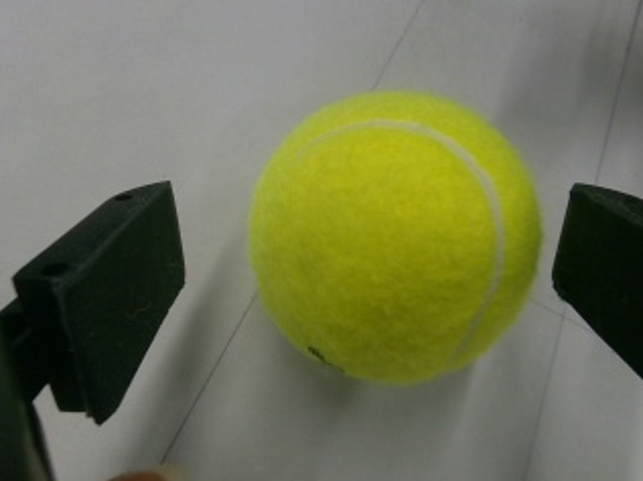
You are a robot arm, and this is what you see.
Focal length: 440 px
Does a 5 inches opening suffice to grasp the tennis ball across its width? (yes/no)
Yes
